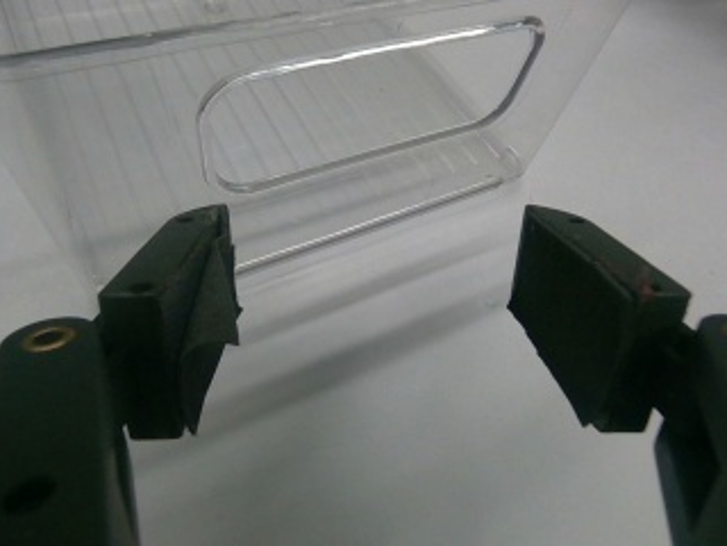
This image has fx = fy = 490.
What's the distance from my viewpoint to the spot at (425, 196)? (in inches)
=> 6.8
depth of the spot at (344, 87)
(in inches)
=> 7.7
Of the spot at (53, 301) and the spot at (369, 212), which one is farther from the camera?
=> spot at (369, 212)
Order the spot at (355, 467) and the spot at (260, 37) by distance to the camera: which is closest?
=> spot at (260, 37)
